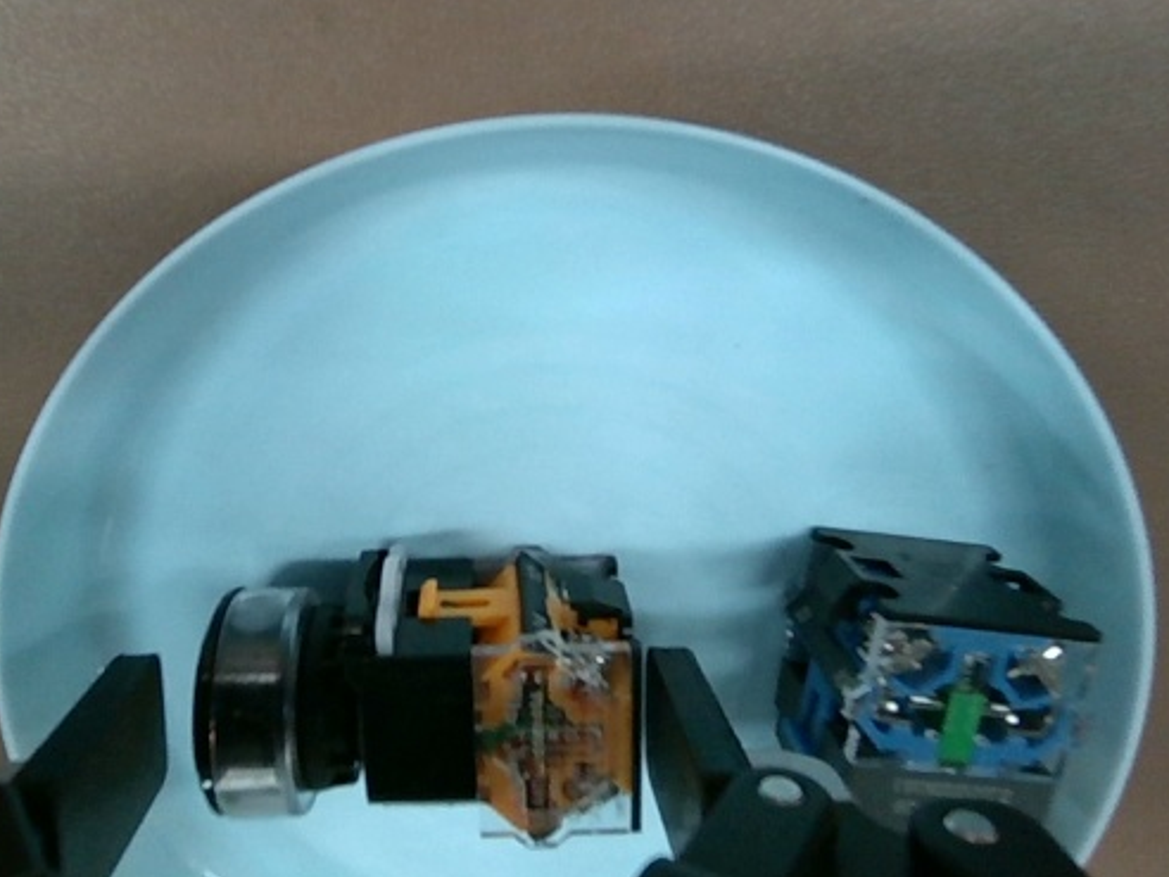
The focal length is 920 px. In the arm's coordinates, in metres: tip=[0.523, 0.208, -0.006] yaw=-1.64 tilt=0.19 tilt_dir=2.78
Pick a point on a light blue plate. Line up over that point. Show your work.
Light blue plate: at (533, 324)
Spot straight below the gripper: (408, 679)
Error right in the picture ≈ 0.023 m
Error up in the picture ≈ 0.065 m
Picture right, in the arm's axes = (cos(yaw), sin(yaw)) = (cos(-1.64), sin(-1.64)) = (-0.069, -0.998)
Picture up, in the arm's axes = (-sin(yaw), cos(yaw)) = (0.998, -0.069)
Move = error right * picture right + error up * picture up = 0.023 * (-0.069, -0.998) + 0.065 * (0.998, -0.069) = (0.063, -0.027) m
Goal = tip + move = (0.523, 0.208) + (0.063, -0.027) = (0.586, 0.181) m
Distance to move = sqrt(0.063^2 + (-0.027)^2) = 0.069 m
Lined up to begin with (within 0.02 m)? 0.069 >= 0.02, so no
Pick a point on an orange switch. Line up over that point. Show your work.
Orange switch: at (493, 711)
Spot straight below the gripper: (408, 679)
Error right in the picture ≈ 0.016 m
Error up in the picture ≈ 0.014 m (as if seen from straight overhead; perspective puts the point's pixel below the landing spot)
Picture right, in the arm's axes = (cos(yaw), sin(yaw)) = (cos(-1.64), sin(-1.64)) = (-0.069, -0.998)
Picture up, in the arm's axes = (-sin(yaw), cos(yaw)) = (0.998, -0.069)
Move = error right * picture right + error up * picture up = 0.016 * (-0.069, -0.998) + 0.014 * (0.998, -0.069) = (0.013, -0.017) m
Goal = tip + move = (0.523, 0.208) + (0.013, -0.017) = (0.536, 0.191) m
Distance to move = sqrt(0.013^2 + (-0.017)^2) = 0.021 m
Lined up to begin with (within 0.02 m)? 0.021 >= 0.02, so no
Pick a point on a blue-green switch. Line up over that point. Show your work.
Blue-green switch: at (946, 678)
Spot straight below the gripper: (408, 679)
Error right in the picture ≈ 0.081 m
Error up in the picture ≈ 0.019 m
Picture right, in the arm's axes = (cos(yaw), sin(yaw)) = (cos(-1.64), sin(-1.64)) = (-0.069, -0.998)
Picture up, in the arm's axes = (-sin(yaw), cos(yaw)) = (0.998, -0.069)
Move = error right * picture right + error up * picture up = 0.081 * (-0.069, -0.998) + 0.019 * (0.998, -0.069) = (0.013, -0.082) m
Goal = tip + move = (0.523, 0.208) + (0.013, -0.082) = (0.536, 0.126) m
Distance to move = sqrt(0.013^2 + (-0.082)^2) = 0.083 m
Lined up to begin with (within 0.02 m)? 0.083 >= 0.02, so no
